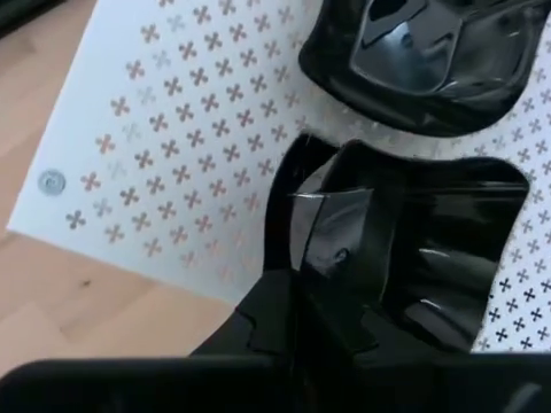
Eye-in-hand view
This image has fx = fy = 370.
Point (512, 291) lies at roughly 191 mm from the camera.
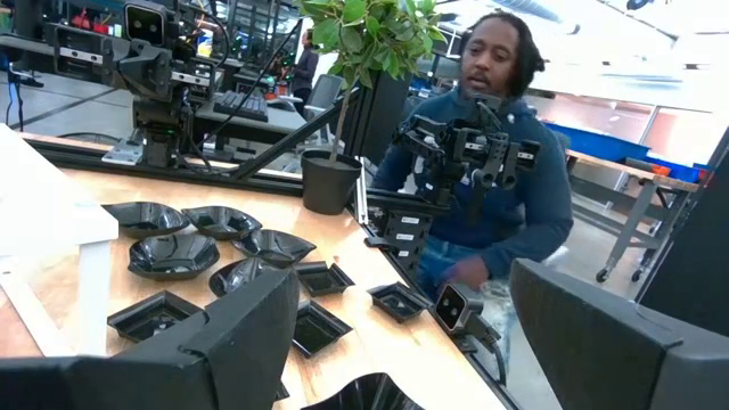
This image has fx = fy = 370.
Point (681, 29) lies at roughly 3860 mm from the camera.
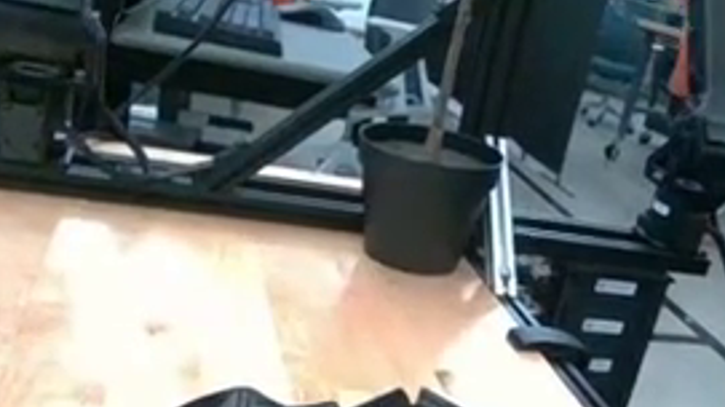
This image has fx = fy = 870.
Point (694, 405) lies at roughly 2052 mm from the camera.
